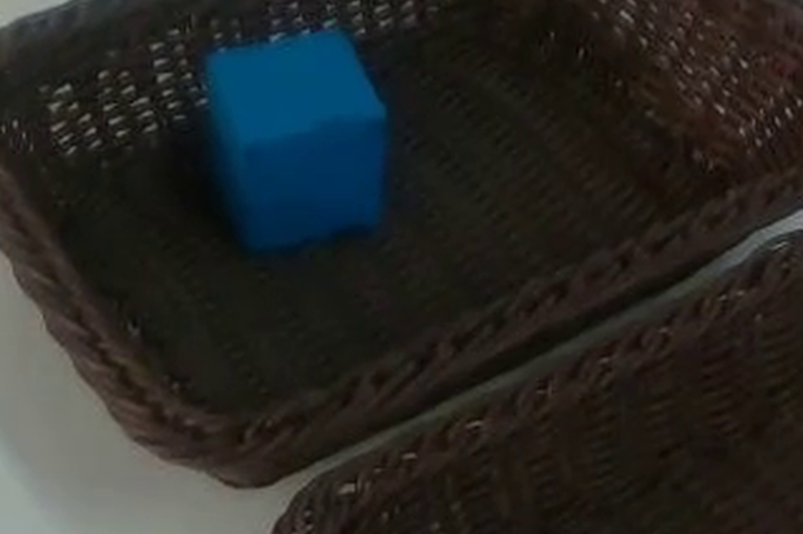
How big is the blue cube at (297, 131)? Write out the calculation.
Real size ≈ 6.8 cm
Opposite edges: (280, 41), (319, 239)
Apparent size = √((319 − 280)² + (239 − 41)²) = 202 px
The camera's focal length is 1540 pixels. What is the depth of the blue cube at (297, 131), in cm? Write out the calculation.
Depth = focal length × real size ÷ apparent size = 1540 × 6.8 ÷ 202 = 51.8 cm
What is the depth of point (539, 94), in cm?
59.0
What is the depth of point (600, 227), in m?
0.553
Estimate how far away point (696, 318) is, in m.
0.474
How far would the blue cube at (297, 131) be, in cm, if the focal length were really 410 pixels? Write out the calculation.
Depth = focal length × real size ÷ apparent size = 410 × 6.8 ÷ 202 = 13.8 cm
